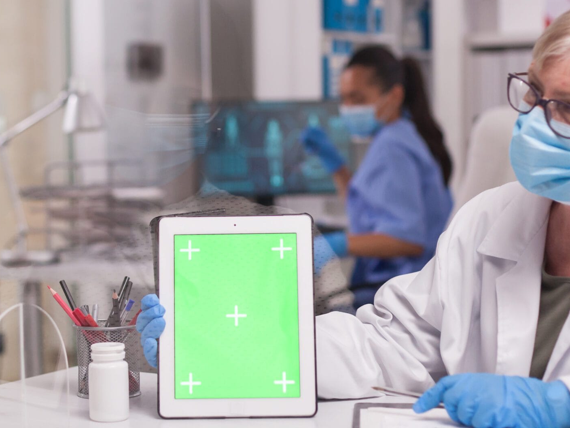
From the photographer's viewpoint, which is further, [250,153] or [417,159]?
[250,153]

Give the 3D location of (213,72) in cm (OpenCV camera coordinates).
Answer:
(-32, -63, 418)

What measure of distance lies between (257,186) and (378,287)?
5.67 ft

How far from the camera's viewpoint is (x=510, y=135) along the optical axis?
1.56 metres

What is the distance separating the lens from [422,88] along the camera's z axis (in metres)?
3.02

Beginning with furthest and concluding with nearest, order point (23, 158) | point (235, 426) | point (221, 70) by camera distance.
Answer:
point (221, 70), point (23, 158), point (235, 426)

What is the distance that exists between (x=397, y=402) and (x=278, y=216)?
0.29m

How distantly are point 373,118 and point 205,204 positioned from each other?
1.89m

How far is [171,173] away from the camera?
2920 millimetres

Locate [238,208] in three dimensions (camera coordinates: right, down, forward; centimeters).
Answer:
(-7, -1, 133)

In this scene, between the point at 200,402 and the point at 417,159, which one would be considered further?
the point at 417,159

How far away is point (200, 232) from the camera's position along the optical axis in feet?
4.04

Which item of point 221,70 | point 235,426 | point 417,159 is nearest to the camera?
point 235,426

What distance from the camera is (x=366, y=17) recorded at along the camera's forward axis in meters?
4.36

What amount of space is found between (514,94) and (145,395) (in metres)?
0.66

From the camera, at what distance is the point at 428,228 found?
261 centimetres

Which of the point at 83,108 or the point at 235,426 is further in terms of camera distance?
the point at 83,108

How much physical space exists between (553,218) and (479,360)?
23 centimetres

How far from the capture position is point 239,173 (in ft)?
11.1

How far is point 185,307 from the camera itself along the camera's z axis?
122cm

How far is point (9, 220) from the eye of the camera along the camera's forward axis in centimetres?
274

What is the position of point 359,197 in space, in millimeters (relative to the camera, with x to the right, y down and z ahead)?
(215, -48, 2775)

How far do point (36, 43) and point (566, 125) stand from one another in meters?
2.54
